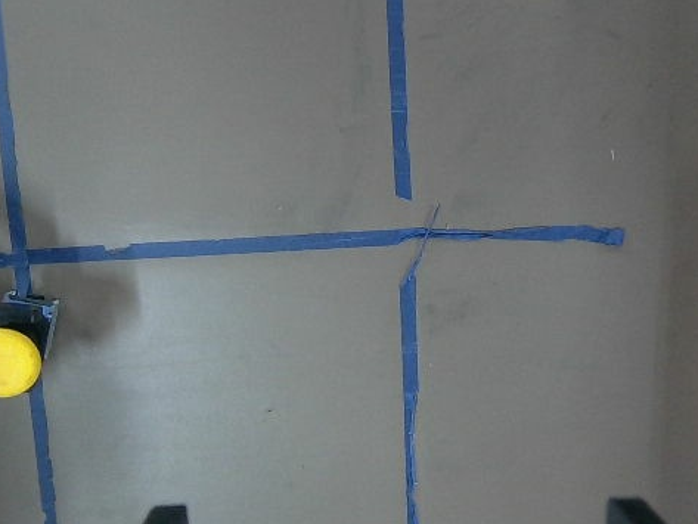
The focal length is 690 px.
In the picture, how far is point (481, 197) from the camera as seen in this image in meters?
0.42

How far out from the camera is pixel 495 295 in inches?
16.89

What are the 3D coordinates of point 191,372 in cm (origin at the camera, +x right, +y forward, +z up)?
(-10.1, 43.7, -7.1)

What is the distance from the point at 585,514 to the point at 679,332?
133 mm

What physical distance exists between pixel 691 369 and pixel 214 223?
1.029ft

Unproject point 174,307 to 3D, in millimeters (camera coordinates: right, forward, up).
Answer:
(-110, 431, -29)

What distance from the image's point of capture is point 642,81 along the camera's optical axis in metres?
0.41

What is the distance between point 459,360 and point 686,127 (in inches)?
7.74

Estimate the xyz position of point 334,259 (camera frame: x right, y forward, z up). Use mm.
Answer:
(-9, 426, 2)

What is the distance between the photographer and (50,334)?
0.41 meters

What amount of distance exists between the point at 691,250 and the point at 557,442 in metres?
0.15

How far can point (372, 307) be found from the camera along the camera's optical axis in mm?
430

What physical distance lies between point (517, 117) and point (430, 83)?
0.185ft

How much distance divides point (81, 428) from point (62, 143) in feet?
0.60

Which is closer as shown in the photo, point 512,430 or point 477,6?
point 477,6

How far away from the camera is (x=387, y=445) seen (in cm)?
44.2

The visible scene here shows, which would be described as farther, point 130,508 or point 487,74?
point 130,508

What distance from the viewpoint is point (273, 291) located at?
429 mm

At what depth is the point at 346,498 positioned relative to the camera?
17.58 inches

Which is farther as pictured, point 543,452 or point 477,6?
point 543,452

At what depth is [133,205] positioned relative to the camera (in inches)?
16.67
